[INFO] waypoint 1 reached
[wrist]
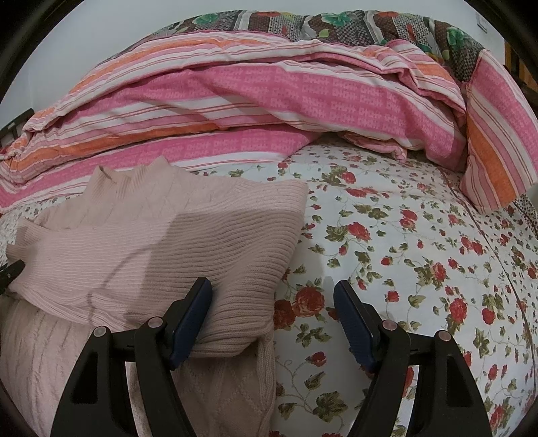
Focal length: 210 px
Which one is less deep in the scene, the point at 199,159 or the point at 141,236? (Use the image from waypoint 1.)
the point at 141,236
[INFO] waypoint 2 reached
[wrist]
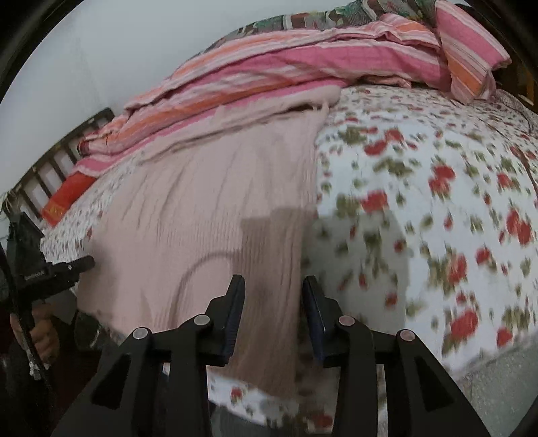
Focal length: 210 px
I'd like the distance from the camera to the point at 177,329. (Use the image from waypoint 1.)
67 mm
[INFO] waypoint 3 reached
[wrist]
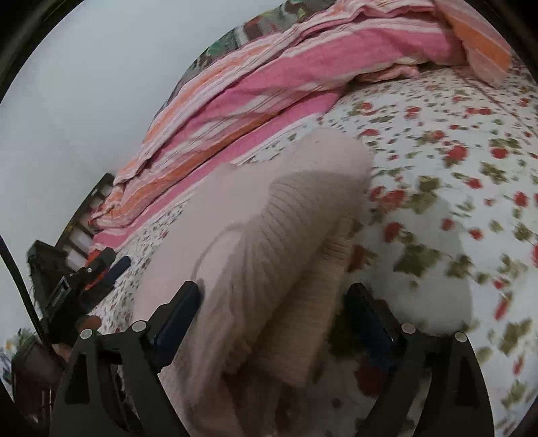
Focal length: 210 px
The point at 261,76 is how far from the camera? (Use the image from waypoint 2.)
438 mm
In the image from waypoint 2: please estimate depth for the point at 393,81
354 mm
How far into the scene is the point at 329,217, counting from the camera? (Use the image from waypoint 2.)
131 mm
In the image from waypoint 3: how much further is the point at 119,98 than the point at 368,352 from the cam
545 mm
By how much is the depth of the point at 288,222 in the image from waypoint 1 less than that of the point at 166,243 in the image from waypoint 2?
33 mm
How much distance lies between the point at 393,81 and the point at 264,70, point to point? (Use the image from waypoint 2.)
333 mm
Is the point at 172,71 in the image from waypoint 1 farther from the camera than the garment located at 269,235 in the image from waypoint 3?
yes
